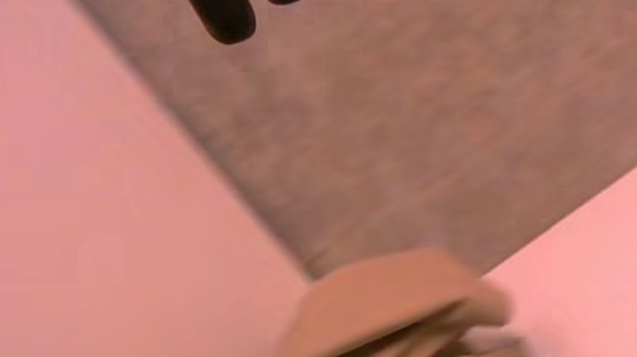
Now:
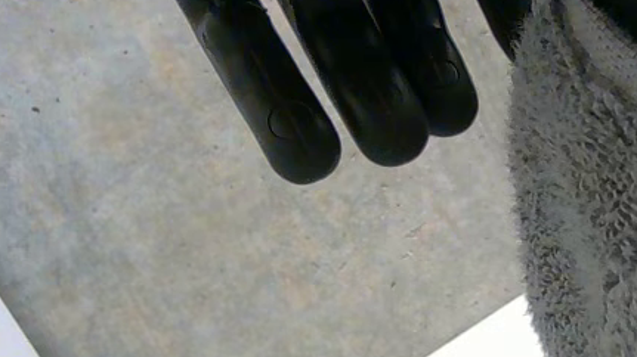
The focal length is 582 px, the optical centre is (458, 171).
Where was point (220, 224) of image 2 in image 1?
[390, 59]
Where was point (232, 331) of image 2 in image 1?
[415, 168]
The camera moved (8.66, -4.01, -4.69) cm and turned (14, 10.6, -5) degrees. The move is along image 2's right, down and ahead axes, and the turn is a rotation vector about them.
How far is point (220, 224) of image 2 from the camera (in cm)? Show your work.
Same point in image 1: (390, 59)
Lens distortion: small
With the camera's turn undone = (390, 59) rotated by (-14, -10.6, 5) degrees = (283, 191)
Disparity in x = 283 - 220 = 63 px
Pixels from centre = 283 - 458 = -175 px
Depth = (focal length * move right - pixels from centre * move ahead) / disparity = (582 * 8.66 - (-175) * (-4.69)) / 63 = (5040.12 - 820.75) / 63 = 4219.37 / 63 = 67.0 cm
